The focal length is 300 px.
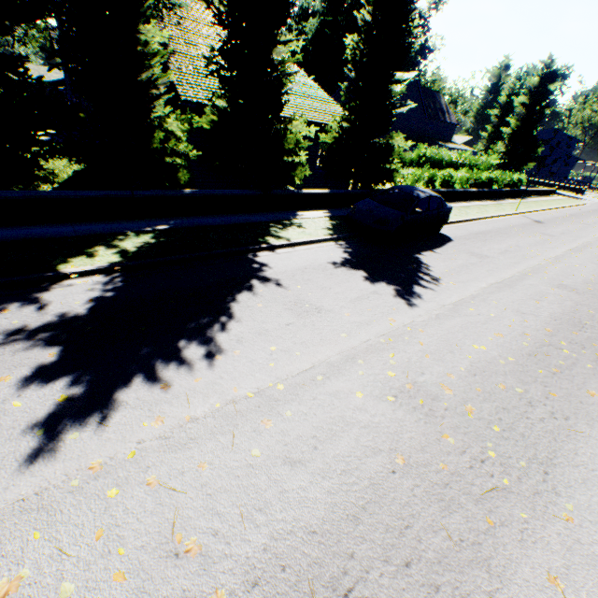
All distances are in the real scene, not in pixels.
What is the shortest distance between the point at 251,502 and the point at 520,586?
240cm

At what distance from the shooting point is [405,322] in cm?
600

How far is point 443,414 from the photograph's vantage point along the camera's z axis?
4059 millimetres

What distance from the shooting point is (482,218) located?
16719 mm

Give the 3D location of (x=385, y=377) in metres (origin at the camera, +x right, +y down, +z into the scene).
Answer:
(1.32, 1.19, 4.55)

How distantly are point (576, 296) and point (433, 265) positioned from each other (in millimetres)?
3925

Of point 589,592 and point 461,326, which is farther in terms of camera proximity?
point 461,326

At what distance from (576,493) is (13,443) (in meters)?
6.00

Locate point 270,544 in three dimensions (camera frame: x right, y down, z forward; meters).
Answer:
(-0.24, 2.10, 2.56)

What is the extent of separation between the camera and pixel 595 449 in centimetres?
388

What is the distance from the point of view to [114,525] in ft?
8.31

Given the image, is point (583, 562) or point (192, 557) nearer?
point (192, 557)

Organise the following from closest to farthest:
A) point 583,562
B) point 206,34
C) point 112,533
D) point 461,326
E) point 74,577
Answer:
point 74,577 → point 112,533 → point 583,562 → point 461,326 → point 206,34

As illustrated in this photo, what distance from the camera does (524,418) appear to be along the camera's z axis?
420cm

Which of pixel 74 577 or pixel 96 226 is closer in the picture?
pixel 74 577

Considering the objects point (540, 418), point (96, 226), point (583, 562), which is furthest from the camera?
point (96, 226)

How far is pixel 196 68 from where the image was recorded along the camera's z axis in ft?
42.1

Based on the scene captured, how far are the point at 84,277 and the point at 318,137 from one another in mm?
14637

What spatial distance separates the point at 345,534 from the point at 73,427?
2998 millimetres

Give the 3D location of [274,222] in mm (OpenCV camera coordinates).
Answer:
(-875, -2690, 10562)

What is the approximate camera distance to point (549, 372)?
5.20m

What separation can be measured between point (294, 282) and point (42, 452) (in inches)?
198

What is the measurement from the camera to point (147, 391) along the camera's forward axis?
3758mm
